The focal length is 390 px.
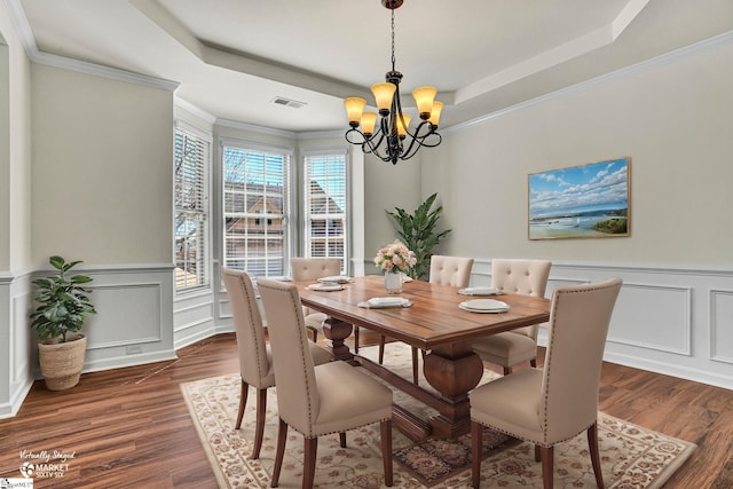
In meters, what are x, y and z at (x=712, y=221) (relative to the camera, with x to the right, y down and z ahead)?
(2.82, -0.19, 3.13)

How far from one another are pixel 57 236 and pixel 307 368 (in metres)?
2.97

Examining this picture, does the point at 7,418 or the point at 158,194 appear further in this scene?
the point at 158,194

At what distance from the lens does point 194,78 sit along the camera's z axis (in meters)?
3.69

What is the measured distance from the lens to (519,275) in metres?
2.95

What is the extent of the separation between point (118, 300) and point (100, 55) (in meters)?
2.13

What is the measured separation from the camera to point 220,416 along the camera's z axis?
2.57 m

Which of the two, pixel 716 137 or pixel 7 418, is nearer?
pixel 7 418

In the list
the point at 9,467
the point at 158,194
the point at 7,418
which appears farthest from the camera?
the point at 158,194

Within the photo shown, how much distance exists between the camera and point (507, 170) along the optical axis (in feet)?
15.3

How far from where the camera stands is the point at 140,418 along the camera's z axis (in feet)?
8.41

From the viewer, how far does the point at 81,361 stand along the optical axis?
10.3 ft

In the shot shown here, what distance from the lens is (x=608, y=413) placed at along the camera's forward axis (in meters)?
2.60

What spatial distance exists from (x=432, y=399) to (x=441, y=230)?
3.45 m

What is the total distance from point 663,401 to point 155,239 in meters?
4.48

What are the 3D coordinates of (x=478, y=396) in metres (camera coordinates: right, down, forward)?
(0.51, 0.70, 1.78)

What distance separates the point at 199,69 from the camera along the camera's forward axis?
349cm

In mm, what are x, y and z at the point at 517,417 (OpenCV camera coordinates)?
(636, 731, 1627)

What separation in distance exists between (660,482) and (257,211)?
15.7 feet

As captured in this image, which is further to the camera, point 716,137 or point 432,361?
point 716,137

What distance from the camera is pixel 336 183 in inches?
218

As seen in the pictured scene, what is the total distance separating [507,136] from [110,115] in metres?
4.20

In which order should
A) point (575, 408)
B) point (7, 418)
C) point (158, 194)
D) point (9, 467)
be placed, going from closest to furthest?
1. point (575, 408)
2. point (9, 467)
3. point (7, 418)
4. point (158, 194)
